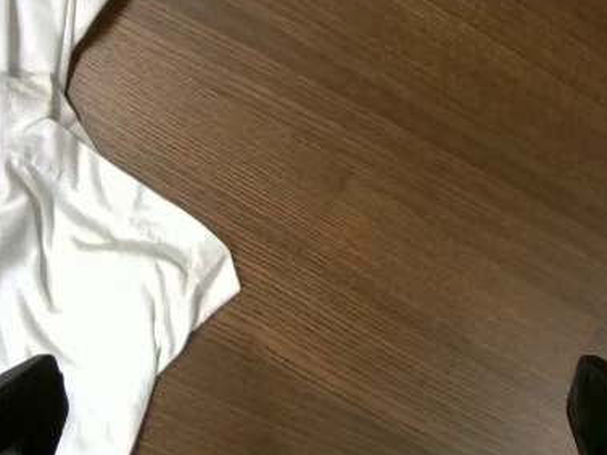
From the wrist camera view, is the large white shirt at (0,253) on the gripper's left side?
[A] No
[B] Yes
B

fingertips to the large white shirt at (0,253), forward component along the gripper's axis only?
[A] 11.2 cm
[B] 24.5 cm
A

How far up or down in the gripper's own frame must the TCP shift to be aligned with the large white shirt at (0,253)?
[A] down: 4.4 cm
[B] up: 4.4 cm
A

